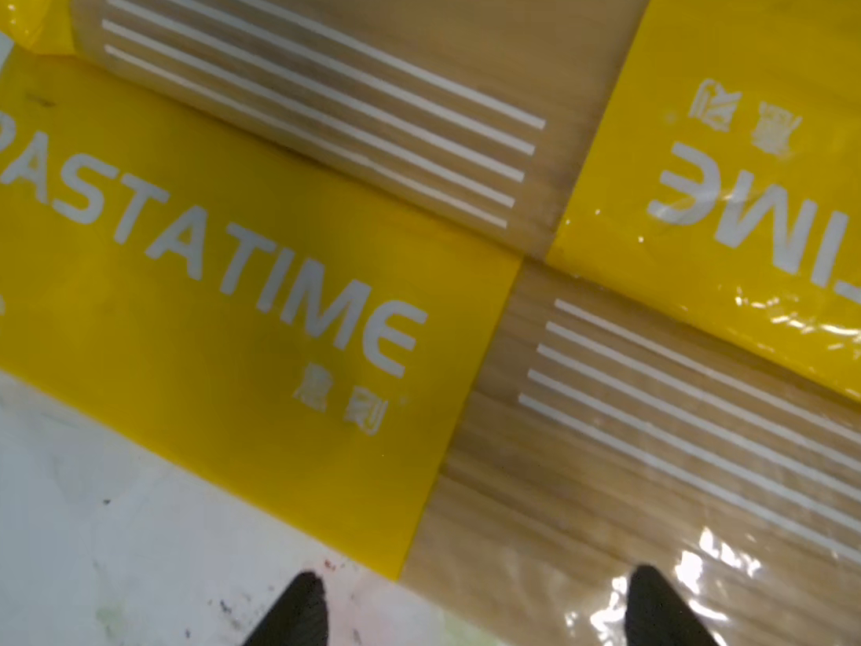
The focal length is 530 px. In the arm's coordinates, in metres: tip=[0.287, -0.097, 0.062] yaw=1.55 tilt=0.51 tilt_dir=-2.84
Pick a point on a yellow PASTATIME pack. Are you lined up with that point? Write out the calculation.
Yellow PASTATIME pack: at (254, 313)
Spot straight below the gripper: (480, 539)
Gap right in the image ≈ -0.053 m
Gap up in the image ≈ 0.046 m
Image right, in the arm's axes = (cos(yaw), sin(yaw)) = (cos(1.55), sin(1.55)) = (0.021, 1.000)
Image up, in the arm's axes = (-sin(yaw), cos(yaw)) = (-1.000, 0.021)
Move = gap right × image right + gap up × image up = -0.053 × (0.021, 1.000) + 0.046 × (-1.000, 0.021) = (-0.047, -0.052) m
Goal = tip + move = (0.287, -0.097) + (-0.047, -0.052) = (0.240, -0.149) m
Length of the move = √((-0.047)² + (-0.052)²) = 0.070 m
Lined up (within 0.02 m)? 0.070 ≥ 0.02, so no
